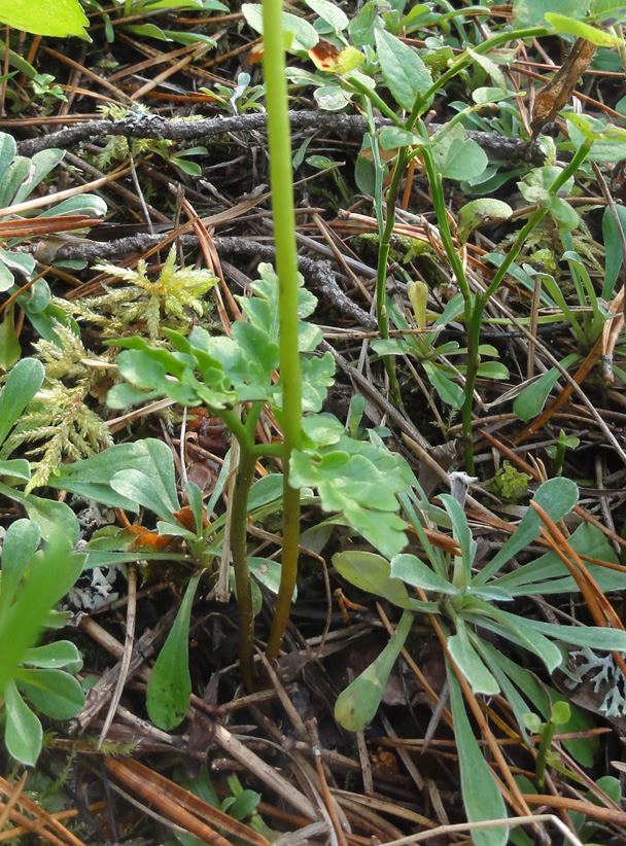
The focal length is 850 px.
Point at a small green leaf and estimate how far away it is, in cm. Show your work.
Pixel: (172, 670)
Edge pixels: (162, 728), (193, 577)
Apparent size = √((193 - 162)² + (728 - 577)²) = 154 px
Actual size ≈ 2.4 cm
Depth = focal length × actual size / apparent size = 850 × 2.4 / 154 = 13.2 cm
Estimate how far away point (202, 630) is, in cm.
14.3
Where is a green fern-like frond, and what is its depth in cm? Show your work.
Pixel: (147, 300)
Edge pixels: (72, 315), (216, 281)
Apparent size = √((216 - 72)² + (315 - 281)²) = 148 px
Actual size ≈ 3.0 cm
Depth = focal length × actual size / apparent size = 850 × 3.0 / 148 = 17.2 cm
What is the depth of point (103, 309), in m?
0.174
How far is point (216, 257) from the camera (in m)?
0.179
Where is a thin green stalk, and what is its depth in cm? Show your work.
Pixel: (385, 238)
Edge pixels: (367, 96), (397, 401)
Apparent size = √((397 - 367)² + (401 - 96)²) = 306 px
Actual size ≈ 5.6 cm
Depth = focal length × actual size / apparent size = 850 × 5.6 / 306 = 15.6 cm
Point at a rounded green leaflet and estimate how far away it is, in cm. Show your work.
Pixel: (51, 692)
Edge pixels: (15, 674), (81, 707)
Apparent size = √((81 - 15)² + (707 - 674)²) = 74 px
Actual size ≈ 1.1 cm
Depth = focal length × actual size / apparent size = 850 × 1.1 / 74 = 12.6 cm
